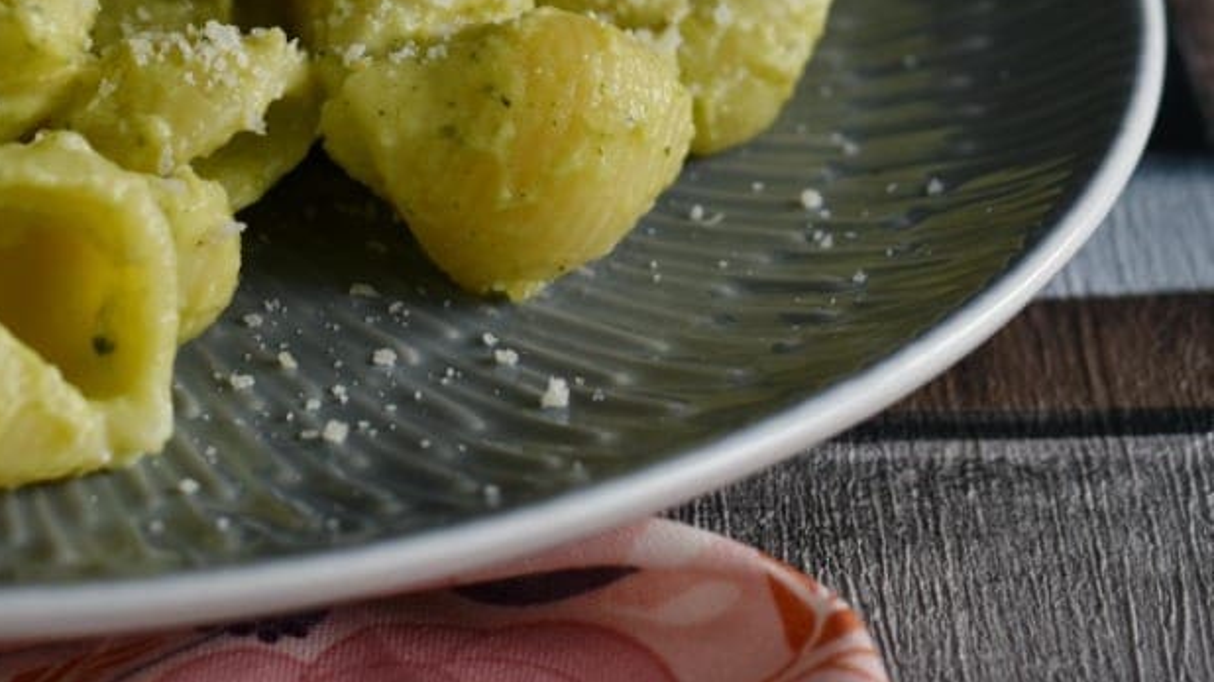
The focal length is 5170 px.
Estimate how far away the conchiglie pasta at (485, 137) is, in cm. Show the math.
Edges: (323, 139), (693, 139)
True size ≈ 3.1 cm
Apparent size = 693 - 323 = 370 px
Depth = focal length × true size / apparent size = 5170 × 3.1 / 370 = 43.3 cm
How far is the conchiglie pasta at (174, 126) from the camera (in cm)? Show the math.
Edges: (62, 117), (316, 117)
True size ≈ 2.1 cm
Apparent size = 316 - 62 = 254 px
Depth = focal length × true size / apparent size = 5170 × 2.1 / 254 = 42.7 cm
